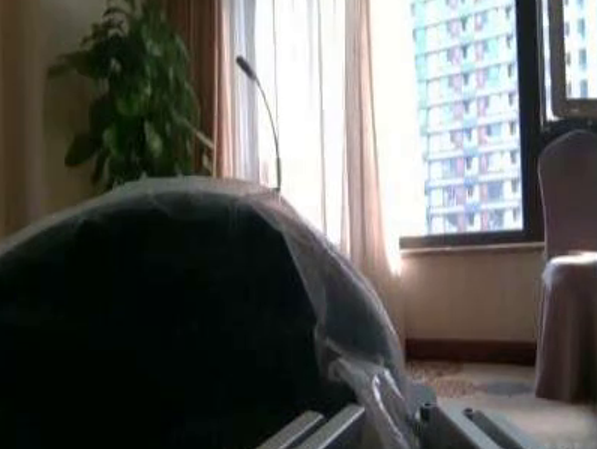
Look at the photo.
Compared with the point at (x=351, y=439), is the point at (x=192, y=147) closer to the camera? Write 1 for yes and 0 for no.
0

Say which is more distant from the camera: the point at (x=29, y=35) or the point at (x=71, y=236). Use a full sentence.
Checking the point at (x=29, y=35) against the point at (x=71, y=236), the farther from the camera turns out to be the point at (x=29, y=35).

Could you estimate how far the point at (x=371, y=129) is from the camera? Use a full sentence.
The point at (x=371, y=129) appears at a camera distance of 2.78 metres.

